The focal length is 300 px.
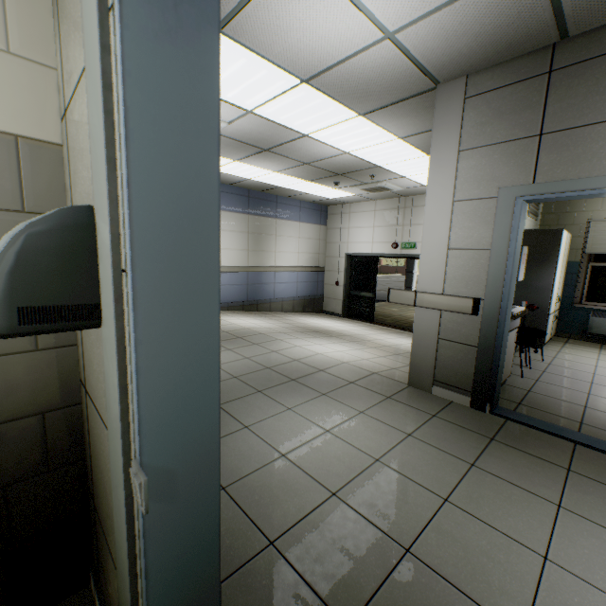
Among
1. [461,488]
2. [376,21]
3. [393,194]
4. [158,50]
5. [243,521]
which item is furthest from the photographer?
[393,194]

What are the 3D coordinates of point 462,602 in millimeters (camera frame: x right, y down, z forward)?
(707, 1327, 1342)

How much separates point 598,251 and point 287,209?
24.7 feet

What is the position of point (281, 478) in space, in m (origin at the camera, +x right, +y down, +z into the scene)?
(-0.14, 1.19, 2.04)

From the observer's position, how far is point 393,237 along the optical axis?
910 cm

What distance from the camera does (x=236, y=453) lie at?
2287 millimetres

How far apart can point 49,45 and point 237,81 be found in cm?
263

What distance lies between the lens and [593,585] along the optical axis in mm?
1437

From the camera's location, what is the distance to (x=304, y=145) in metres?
4.98

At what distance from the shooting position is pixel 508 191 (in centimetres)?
277

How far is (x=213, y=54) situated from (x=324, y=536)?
2.07m

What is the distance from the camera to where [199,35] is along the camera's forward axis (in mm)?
644

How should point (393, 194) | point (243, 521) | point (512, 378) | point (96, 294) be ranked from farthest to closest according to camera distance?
point (393, 194) > point (512, 378) > point (243, 521) > point (96, 294)

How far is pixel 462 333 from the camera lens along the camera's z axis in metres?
3.18

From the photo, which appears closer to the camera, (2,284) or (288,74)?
(2,284)

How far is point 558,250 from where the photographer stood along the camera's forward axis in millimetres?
5199

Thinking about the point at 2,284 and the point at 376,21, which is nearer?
the point at 2,284

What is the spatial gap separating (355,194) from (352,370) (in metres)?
6.23

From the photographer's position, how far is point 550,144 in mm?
2559

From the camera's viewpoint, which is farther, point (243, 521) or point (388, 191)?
point (388, 191)

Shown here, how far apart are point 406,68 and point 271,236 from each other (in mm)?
6723

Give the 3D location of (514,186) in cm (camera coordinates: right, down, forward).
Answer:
(191, -106, 274)

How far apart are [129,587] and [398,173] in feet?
23.1
